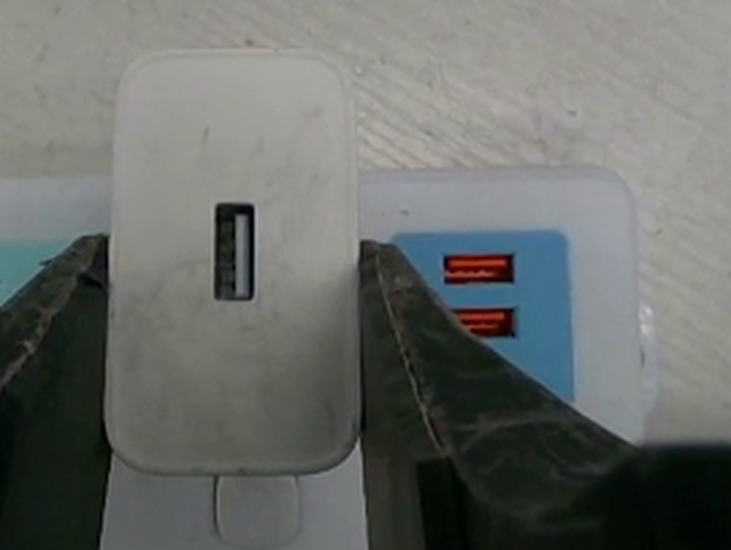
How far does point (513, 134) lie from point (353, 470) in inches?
3.15

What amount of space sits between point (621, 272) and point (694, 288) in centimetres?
4.1

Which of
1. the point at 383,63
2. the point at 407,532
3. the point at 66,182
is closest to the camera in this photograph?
the point at 407,532

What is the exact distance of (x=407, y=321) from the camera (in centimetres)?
11.0

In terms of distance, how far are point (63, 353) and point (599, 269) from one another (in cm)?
12.2

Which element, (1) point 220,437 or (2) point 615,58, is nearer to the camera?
(1) point 220,437

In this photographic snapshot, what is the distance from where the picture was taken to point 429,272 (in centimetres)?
20.0

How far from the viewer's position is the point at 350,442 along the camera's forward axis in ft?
0.465

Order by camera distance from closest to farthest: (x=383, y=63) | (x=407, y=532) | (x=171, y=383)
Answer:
(x=407, y=532)
(x=171, y=383)
(x=383, y=63)

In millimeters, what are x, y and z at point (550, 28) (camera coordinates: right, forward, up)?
(40, 230, 54)

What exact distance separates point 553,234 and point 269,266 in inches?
3.15

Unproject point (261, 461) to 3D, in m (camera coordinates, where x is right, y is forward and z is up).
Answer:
(-0.013, 0.139, -0.024)

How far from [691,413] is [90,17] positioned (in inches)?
6.06

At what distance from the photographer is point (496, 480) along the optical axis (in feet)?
0.230

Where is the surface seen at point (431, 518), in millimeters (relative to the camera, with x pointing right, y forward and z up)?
(4, 72, -16)

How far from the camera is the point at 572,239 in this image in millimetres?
202

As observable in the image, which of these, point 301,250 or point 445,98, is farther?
point 445,98

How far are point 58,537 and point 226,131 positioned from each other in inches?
2.20

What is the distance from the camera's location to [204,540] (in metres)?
0.198

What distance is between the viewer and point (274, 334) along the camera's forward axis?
0.452 ft

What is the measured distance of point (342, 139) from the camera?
0.139 metres

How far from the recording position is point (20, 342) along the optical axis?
0.101 meters

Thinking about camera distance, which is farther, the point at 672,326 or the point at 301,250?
the point at 672,326
